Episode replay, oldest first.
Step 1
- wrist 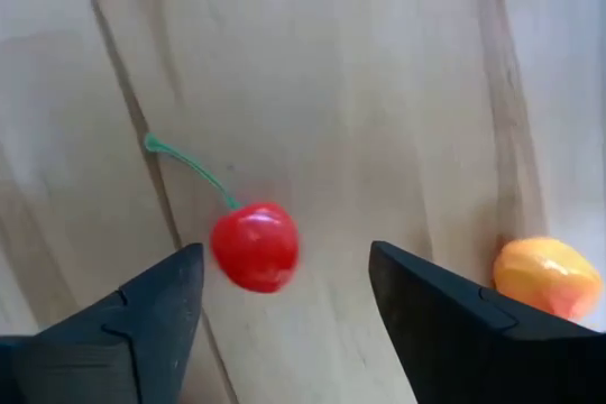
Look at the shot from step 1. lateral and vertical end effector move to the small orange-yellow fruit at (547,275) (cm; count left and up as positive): -8.9, -1.2
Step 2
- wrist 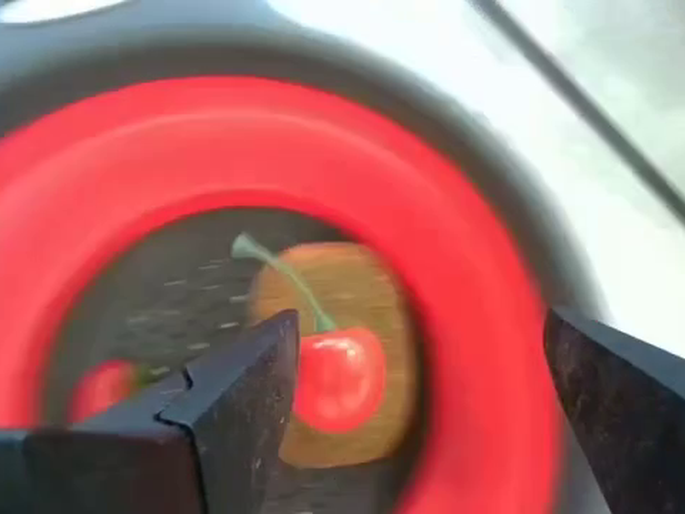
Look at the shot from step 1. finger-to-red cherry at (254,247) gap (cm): 1.4
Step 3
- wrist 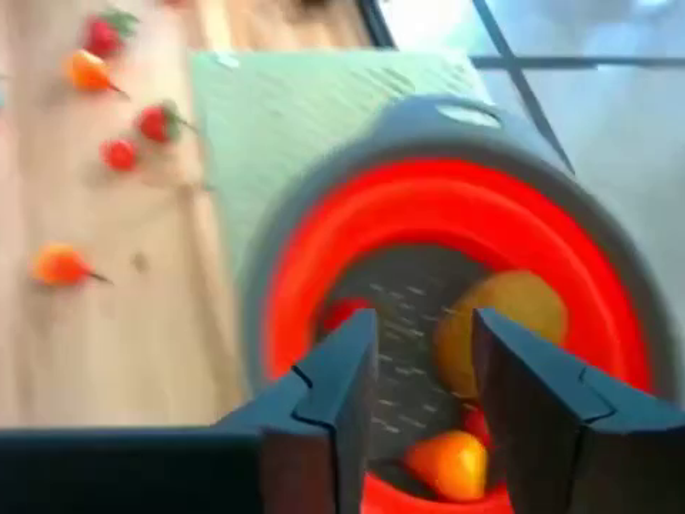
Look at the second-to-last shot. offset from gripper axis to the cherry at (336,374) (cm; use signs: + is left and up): 2.6, -2.2
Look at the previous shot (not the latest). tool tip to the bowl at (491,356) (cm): 5.1
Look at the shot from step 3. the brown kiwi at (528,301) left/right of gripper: right
